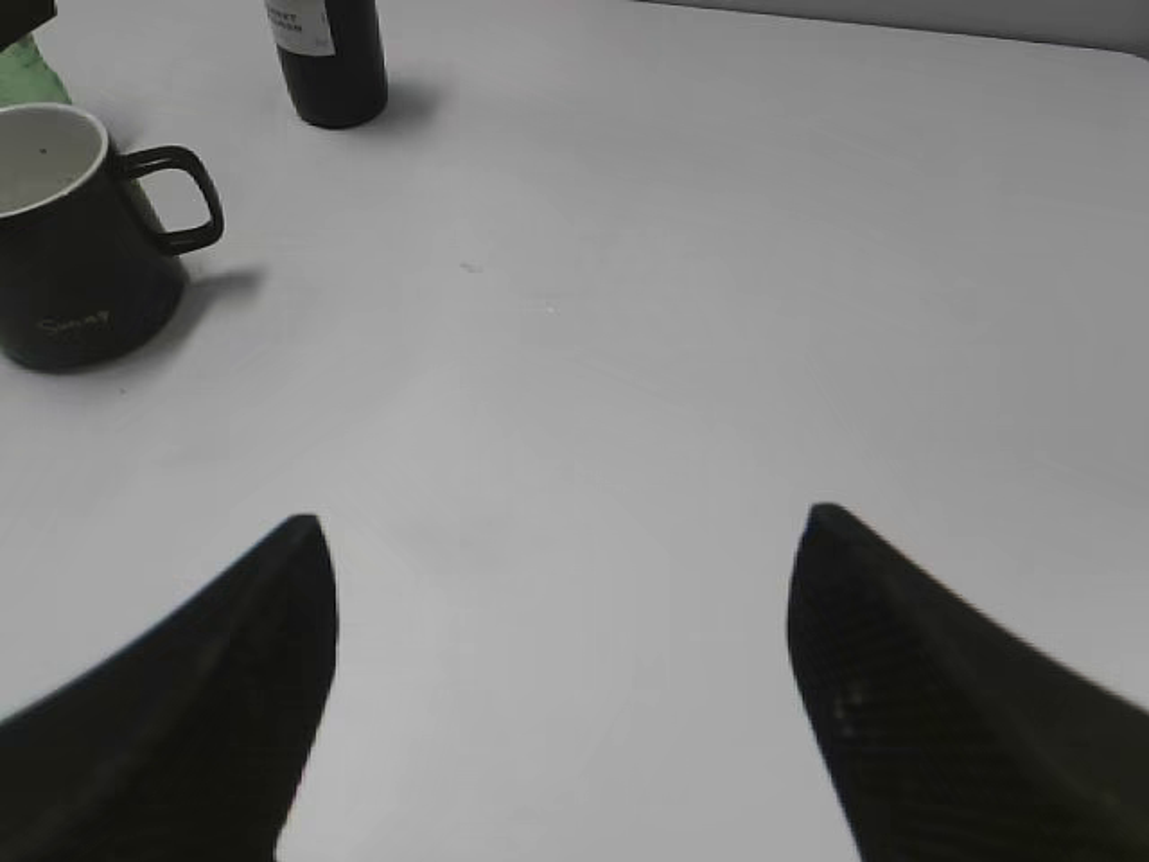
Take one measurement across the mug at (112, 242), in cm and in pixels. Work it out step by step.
Physical size ≈ 9.8 cm
Edges: (112, 139), (112, 360)
Size in the image = 360 - 139 = 221 px
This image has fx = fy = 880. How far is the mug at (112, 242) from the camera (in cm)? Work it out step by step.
Depth = focal length · physical size / size in the image = 880 · 9.8 / 221 = 39.0 cm
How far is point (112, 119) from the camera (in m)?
0.53
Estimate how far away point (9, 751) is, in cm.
6.8
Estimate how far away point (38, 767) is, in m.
0.07
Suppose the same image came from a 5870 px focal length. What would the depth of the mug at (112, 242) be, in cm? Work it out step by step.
Depth = focal length · physical size / size in the image = 5870 · 9.8 / 221 = 260.3 cm
